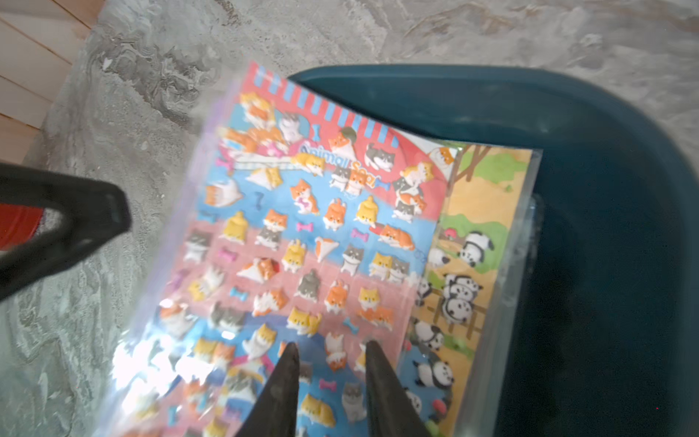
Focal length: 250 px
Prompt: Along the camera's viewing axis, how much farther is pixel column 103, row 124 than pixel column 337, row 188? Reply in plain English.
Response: About 18.1 centimeters.

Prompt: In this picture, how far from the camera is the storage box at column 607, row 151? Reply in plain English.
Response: 8.6 centimeters, roughly.

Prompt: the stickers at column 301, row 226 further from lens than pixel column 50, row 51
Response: No.

